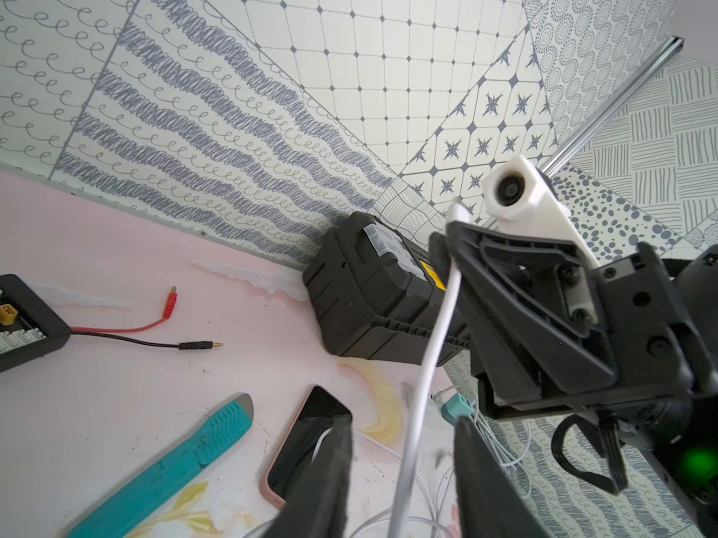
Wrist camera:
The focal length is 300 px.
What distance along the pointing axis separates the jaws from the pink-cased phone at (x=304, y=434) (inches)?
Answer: Roughly 6.8 inches ahead of the tips.
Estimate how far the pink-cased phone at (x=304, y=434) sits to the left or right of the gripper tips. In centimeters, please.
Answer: 11.7 centimeters to the left or so.
